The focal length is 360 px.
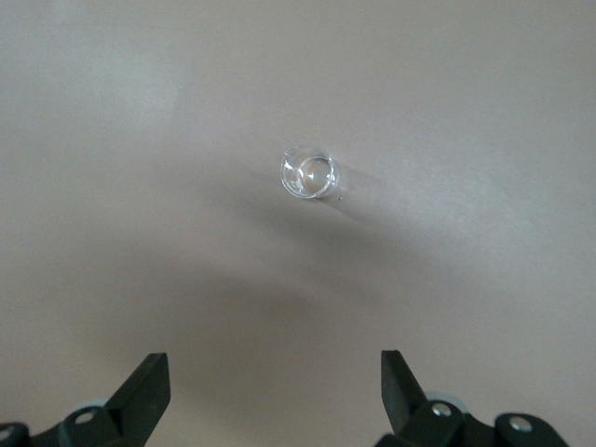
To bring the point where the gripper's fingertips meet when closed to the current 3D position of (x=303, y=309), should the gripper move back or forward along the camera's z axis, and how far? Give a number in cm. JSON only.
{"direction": "forward", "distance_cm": 21.8}

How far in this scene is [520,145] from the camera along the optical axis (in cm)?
32.4

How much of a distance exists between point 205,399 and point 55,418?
225mm

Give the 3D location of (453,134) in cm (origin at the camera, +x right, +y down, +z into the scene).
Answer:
(14.5, -8.5, 33.8)

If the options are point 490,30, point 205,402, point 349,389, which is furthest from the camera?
point 205,402

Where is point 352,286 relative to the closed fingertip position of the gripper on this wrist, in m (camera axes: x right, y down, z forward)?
(0.064, 0.003, 0.204)

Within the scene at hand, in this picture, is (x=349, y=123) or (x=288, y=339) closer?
(x=349, y=123)

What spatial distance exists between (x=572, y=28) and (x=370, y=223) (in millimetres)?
243

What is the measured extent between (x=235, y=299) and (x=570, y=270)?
1.072ft

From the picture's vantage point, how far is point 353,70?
1.176 ft

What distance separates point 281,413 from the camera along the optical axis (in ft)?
1.287

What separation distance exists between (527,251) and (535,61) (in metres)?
0.170

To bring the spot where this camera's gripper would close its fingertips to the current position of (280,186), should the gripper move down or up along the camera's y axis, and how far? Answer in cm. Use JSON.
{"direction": "up", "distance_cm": 10.0}

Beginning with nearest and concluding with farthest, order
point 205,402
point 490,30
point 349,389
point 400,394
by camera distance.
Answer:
point 400,394
point 490,30
point 349,389
point 205,402

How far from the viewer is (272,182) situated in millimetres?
385

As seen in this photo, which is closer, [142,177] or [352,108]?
[352,108]

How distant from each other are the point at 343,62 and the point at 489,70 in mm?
136

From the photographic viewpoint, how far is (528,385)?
330 mm

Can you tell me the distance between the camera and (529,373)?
329 mm

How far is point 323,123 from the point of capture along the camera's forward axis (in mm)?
368

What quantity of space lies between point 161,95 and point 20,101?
0.691 feet

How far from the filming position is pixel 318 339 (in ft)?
1.242

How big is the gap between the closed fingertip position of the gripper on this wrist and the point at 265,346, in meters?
0.243

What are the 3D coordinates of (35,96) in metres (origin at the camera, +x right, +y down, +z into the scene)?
(-0.340, -0.165, 0.459)

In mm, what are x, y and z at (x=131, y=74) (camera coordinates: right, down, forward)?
(-199, -177, 423)

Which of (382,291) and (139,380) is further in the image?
(382,291)

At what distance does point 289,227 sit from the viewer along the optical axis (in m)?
0.382
